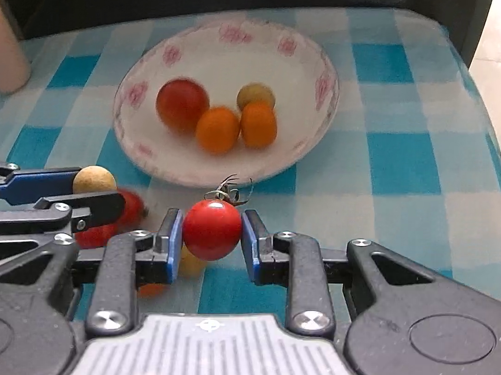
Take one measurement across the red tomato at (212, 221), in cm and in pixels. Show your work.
Actual size ≈ 2.5 cm
Edge pixels: (212, 199), (212, 261)
Size in pixels = 261 − 199 = 62 px
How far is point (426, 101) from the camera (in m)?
0.258
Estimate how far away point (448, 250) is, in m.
0.182
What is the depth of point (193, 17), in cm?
38.3
